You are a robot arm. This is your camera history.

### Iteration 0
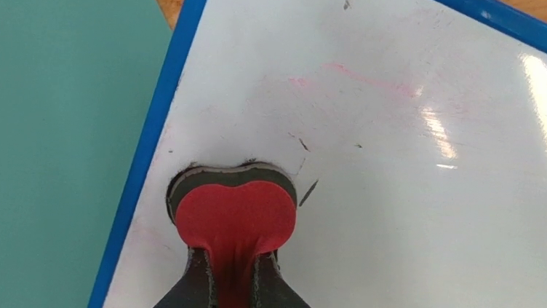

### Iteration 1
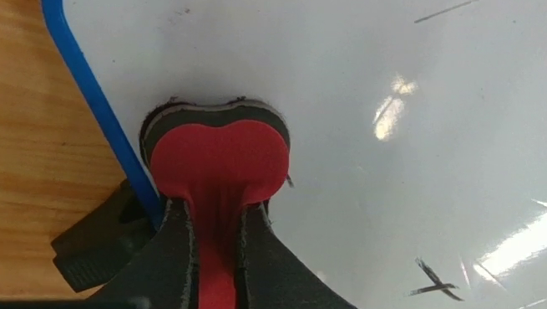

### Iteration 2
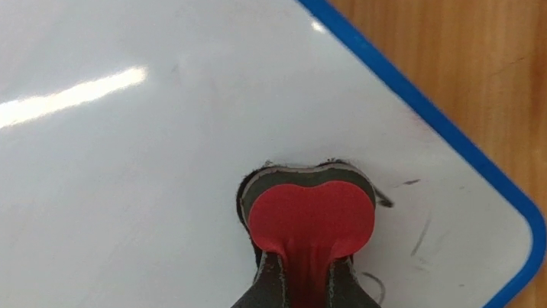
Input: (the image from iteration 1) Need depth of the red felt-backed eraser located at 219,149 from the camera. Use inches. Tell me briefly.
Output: The depth is 5.0 inches.
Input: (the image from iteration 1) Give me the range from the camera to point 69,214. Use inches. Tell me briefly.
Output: The depth is 6.6 inches.

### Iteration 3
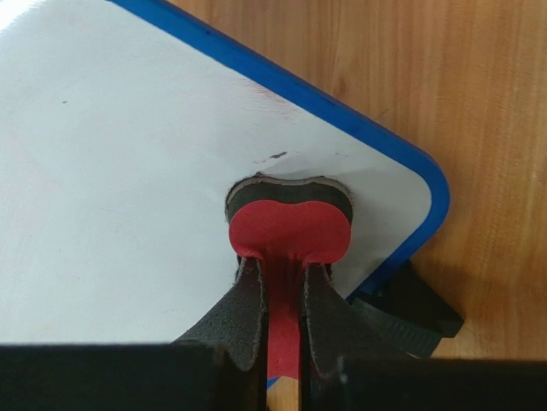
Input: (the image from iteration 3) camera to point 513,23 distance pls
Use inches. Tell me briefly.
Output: Somewhere near 5.4 inches.
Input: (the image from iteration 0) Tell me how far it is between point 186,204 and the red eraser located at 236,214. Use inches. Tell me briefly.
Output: ~0.5 inches

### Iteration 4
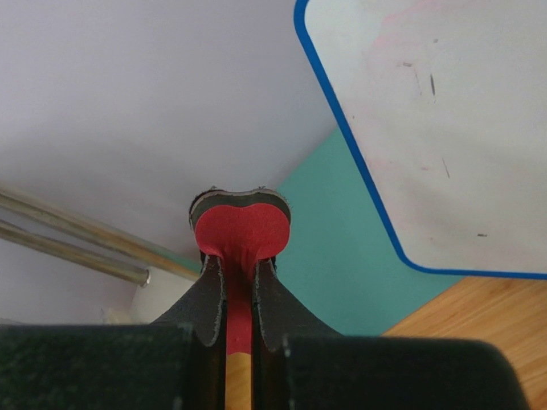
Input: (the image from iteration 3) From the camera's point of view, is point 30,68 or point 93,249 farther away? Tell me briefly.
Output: It would be point 93,249.
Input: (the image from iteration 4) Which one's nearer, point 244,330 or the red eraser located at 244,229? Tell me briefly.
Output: Point 244,330 is closer to the camera.

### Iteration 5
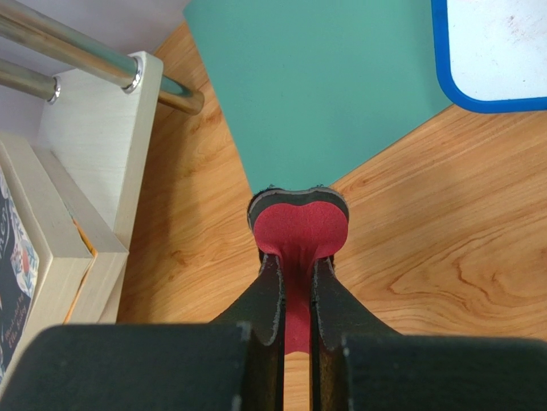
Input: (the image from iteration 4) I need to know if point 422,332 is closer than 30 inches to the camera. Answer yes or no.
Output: yes
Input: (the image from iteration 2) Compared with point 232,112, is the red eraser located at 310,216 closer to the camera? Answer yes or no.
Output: yes
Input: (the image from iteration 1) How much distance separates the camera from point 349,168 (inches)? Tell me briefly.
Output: Roughly 6.7 inches.
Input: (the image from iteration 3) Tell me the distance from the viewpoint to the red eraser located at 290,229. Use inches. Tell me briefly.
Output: The camera is 5.0 inches from the red eraser located at 290,229.
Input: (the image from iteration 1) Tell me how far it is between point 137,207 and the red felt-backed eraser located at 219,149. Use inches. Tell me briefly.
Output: 2.1 inches or so.
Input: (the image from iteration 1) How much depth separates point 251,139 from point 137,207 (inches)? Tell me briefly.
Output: 1.6 inches farther.
